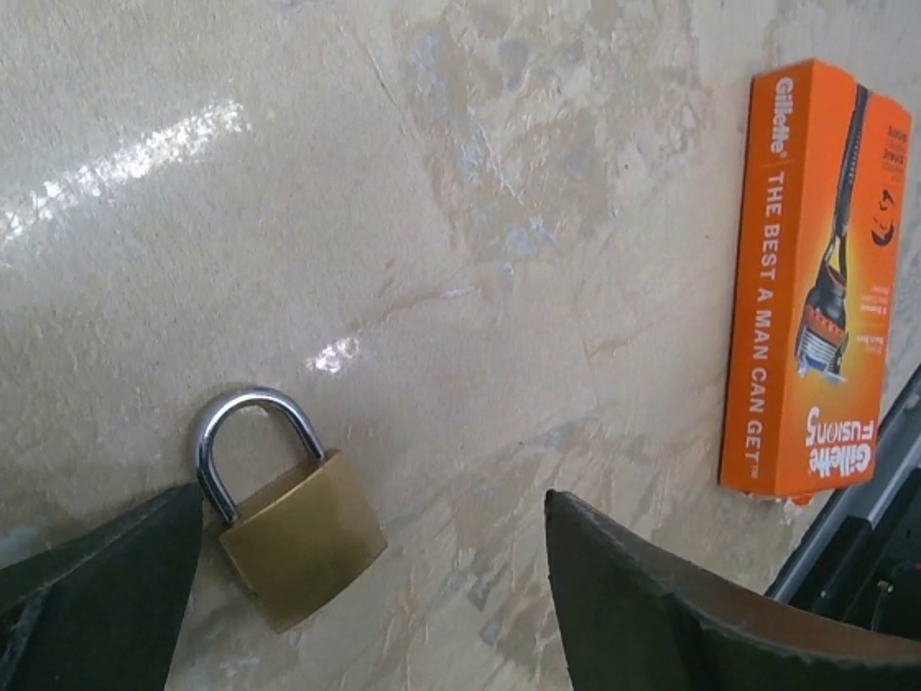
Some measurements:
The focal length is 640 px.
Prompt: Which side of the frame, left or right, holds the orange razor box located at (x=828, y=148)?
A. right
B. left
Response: A

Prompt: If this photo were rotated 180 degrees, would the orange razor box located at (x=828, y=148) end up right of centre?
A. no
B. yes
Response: A

